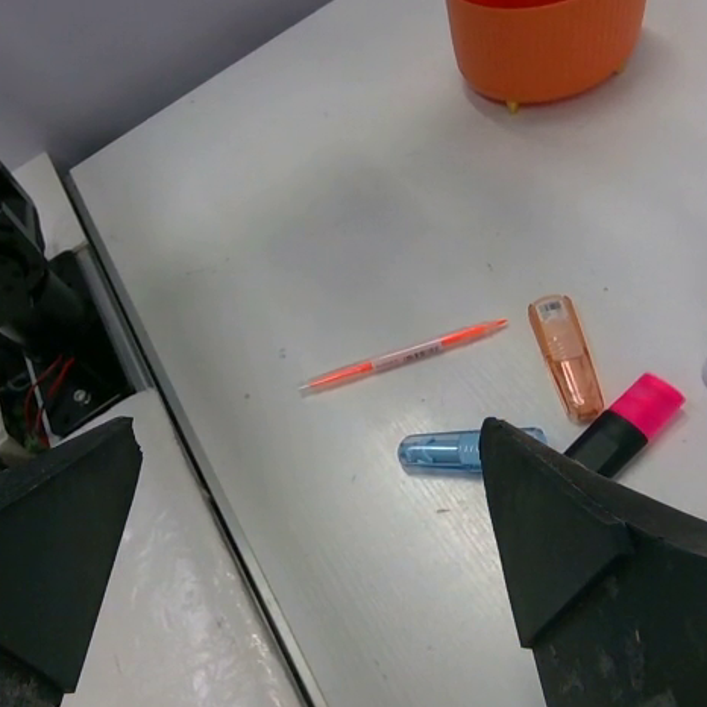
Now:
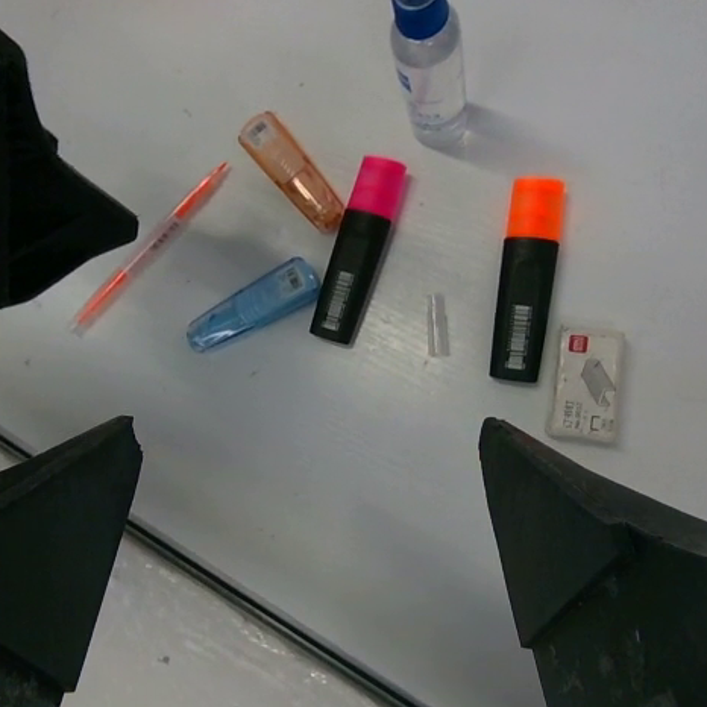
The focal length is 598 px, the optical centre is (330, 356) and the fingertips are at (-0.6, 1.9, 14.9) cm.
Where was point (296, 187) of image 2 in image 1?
[564, 369]
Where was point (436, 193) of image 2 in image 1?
[704, 438]
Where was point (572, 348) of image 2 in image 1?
out of view
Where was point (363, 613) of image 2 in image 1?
out of view
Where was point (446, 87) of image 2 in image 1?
out of view
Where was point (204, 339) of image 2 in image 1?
[413, 453]
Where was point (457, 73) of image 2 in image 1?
out of view
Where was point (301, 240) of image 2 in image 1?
[548, 416]
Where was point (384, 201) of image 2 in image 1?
[649, 419]
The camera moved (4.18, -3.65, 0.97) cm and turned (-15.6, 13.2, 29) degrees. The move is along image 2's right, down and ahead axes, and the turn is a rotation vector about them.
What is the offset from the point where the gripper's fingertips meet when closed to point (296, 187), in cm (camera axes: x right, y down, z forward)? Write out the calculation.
Same point in image 1: (564, 369)
Lens distortion: small
With the camera's turn undone = (564, 369) rotated by (15.6, -13.2, -29) degrees = (366, 131)
Disparity in x = 366 - 296 = 70 px
Pixels from centre = 366 - 330 = 36 px
Depth = (focal length × move right - pixels from centre × move ahead) / disparity = (598 × 4.18 - 36 × 0.97) / 70 = (2499.64 - 34.92) / 70 = 2464.72 / 70 = 35.2 cm
Right of the camera = (x - centre x) × depth / focal length = (296 - 330) × 35.2 / 598 = -2.0 cm
Down from the camera = (y - centre y) × depth / focal length = (187 - 356) × 35.2 / 598 = -9.9 cm
From the fingertips = (right, down, depth) - fingertips = (-2.0, -9.9, 35.2) - (-0.6, 1.9, 14.9) = (-1.4, -11.8, 20.3) cm
Would the fingertips close on that exact spot? no
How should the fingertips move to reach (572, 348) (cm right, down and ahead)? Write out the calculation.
Same point in image 1: out of view, so can't triangulate
Estimated depth ≈ 28.7 cm
Right of the camera = (x - centre x) × depth / focal length = (572 - 330) × 28.7 / 598 = 11.6 cm
Down from the camera = (y - centre y) × depth / focal length = (348 - 356) × 28.7 / 598 = -0.4 cm
From the fingertips = (right, down, depth) - fingertips = (11.6, -0.4, 28.7) - (-0.6, 1.9, 14.9) = (12.2, -2.3, 13.8) cm
Would the fingertips close on that exact spot? no
